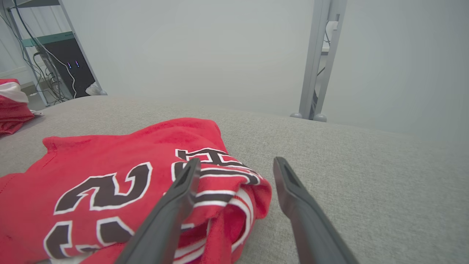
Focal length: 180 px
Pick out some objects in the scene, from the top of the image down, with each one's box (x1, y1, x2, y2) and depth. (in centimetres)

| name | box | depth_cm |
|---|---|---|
| metal frame post | [299, 0, 330, 119] | 42.0 |
| metal frame post | [314, 0, 346, 116] | 41.5 |
| red and white cloth | [0, 118, 272, 264] | 12.7 |

